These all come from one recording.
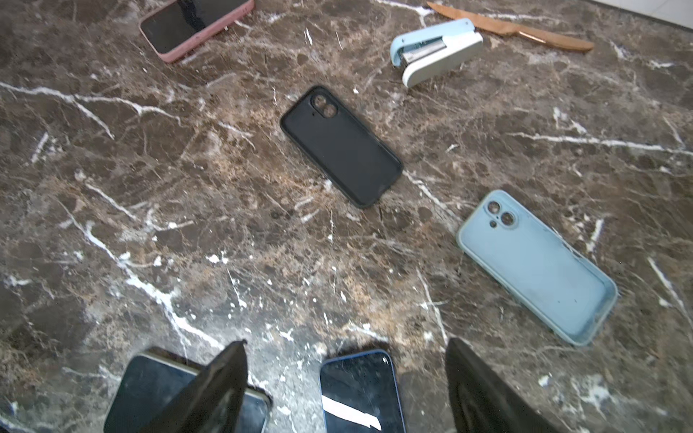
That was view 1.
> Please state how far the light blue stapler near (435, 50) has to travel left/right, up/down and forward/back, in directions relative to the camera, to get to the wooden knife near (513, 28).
Right by 111 mm / up by 44 mm / forward by 26 mm
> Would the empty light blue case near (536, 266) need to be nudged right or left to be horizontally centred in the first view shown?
Left
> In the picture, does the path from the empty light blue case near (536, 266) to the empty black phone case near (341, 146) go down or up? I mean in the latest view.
Up
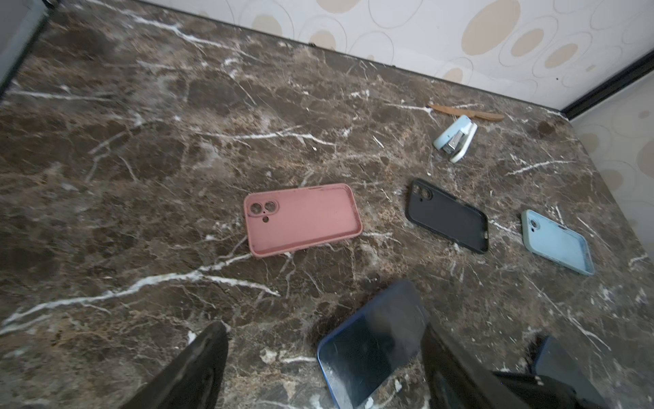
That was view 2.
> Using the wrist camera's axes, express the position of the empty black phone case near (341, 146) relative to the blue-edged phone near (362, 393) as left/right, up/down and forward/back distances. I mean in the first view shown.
Left by 20 mm / up by 233 mm / forward by 58 mm
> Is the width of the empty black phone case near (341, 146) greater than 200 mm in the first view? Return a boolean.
False
